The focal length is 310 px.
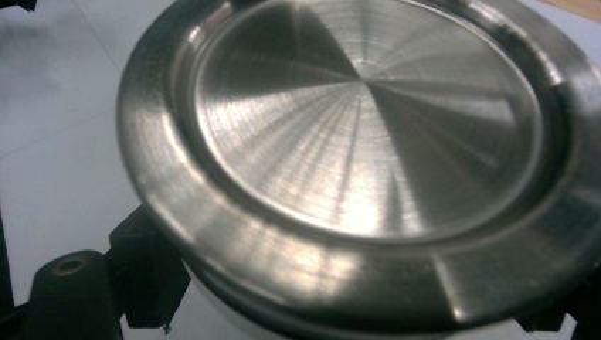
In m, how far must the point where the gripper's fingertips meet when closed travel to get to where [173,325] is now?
0.111

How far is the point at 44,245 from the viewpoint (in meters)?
0.182

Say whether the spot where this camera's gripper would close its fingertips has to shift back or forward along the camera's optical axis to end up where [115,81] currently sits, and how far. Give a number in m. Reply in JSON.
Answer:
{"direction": "forward", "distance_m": 0.160}

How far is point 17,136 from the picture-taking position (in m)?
0.236

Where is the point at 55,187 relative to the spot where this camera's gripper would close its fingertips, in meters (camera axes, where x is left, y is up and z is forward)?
(0.174, -0.006, 0.095)

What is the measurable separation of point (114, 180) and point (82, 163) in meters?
0.032

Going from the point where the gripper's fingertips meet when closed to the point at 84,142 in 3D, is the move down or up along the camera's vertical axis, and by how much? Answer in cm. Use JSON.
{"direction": "up", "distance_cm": 2.7}

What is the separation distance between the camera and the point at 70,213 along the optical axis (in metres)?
0.195

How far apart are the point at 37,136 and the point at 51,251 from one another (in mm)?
108

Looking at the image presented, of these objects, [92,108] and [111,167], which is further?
[92,108]

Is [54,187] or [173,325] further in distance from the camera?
[54,187]

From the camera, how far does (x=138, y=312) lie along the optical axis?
7.1cm

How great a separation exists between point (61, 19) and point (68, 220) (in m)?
0.274

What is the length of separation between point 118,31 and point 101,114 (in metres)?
0.127

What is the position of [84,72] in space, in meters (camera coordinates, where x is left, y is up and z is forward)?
(0.198, 0.089, 0.281)

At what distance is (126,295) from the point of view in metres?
0.070

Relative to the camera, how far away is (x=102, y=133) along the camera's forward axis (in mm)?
235

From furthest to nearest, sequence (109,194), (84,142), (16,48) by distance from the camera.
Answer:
(16,48), (84,142), (109,194)

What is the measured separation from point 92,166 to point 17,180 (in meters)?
0.050

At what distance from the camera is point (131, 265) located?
0.068 meters

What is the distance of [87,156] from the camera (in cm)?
22.2

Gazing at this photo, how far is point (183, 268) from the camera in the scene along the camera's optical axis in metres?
0.082

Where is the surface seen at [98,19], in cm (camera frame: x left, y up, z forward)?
(22.2, 16.6, 33.7)

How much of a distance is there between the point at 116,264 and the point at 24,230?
178 mm

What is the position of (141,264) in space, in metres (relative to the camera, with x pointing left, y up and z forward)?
(0.035, -0.021, 0.068)

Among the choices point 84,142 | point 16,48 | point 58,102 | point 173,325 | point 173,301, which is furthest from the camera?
point 16,48

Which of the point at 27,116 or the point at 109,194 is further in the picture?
the point at 27,116
